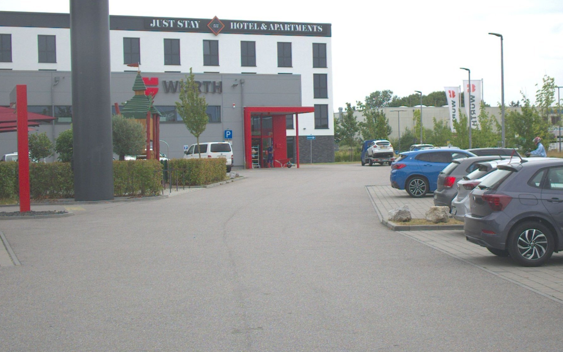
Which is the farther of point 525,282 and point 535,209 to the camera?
point 535,209

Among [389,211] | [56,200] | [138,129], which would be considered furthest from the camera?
[138,129]

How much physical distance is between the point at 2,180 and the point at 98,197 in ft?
9.73

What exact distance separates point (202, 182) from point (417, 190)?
41.0ft

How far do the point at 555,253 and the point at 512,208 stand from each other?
833 mm

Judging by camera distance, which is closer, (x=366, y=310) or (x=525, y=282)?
(x=366, y=310)

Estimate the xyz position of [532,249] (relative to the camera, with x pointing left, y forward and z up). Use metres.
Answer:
(-3.39, 14.54, -0.98)

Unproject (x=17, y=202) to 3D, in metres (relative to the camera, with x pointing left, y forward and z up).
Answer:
(7.81, 31.92, -0.77)

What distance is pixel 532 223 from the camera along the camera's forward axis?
48.4 ft

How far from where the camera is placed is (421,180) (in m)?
34.1

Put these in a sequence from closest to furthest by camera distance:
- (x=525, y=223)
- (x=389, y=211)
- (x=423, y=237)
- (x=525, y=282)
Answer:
1. (x=525, y=282)
2. (x=525, y=223)
3. (x=423, y=237)
4. (x=389, y=211)

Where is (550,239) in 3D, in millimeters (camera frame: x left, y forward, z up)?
(-3621, 14480, -842)

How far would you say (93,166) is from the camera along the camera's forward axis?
33.3 m

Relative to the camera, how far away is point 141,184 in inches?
1383

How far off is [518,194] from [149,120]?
116 feet

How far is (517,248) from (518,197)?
70 centimetres

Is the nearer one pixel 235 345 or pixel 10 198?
pixel 235 345

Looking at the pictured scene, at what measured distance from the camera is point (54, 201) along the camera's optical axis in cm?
3171

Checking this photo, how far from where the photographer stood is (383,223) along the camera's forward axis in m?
23.8

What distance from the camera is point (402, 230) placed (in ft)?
71.2

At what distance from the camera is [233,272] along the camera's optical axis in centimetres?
1451

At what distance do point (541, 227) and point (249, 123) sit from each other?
62.0 meters

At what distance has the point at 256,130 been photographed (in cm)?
7605
